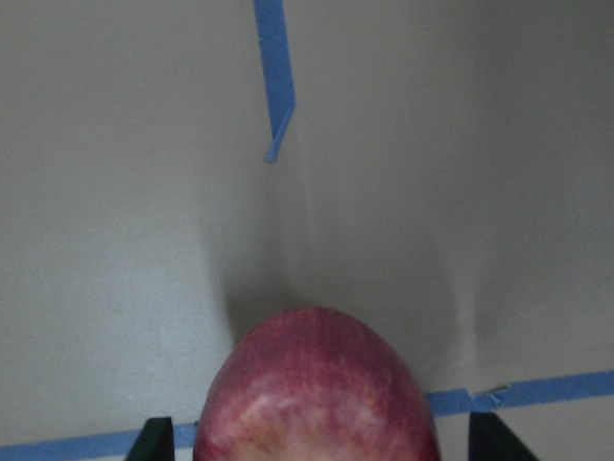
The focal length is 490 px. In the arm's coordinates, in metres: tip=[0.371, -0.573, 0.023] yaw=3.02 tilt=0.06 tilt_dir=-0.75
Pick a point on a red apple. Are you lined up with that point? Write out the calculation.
Red apple: at (317, 415)
Spot straight below the gripper: (317, 425)
Offset right in the image ≈ -0.001 m
Offset up in the image ≈ 0.021 m
Image right, in the arm's axes = (cos(yaw), sin(yaw)) = (cos(3.02), sin(3.02)) = (-0.993, 0.121)
Image up, in the arm's axes = (-sin(yaw), cos(yaw)) = (-0.121, -0.993)
Move = offset right * image right + offset up * image up = -0.001 * (-0.993, 0.121) + 0.021 * (-0.121, -0.993) = (-0.002, -0.021) m
Target = tip + move = (0.371, -0.573) + (-0.002, -0.021) = (0.369, -0.594) m
Length of the move = sqrt((-0.002)^2 + (-0.021)^2) = 0.021 m
Lined up (within 0.02 m)? 0.021 >= 0.02, so no
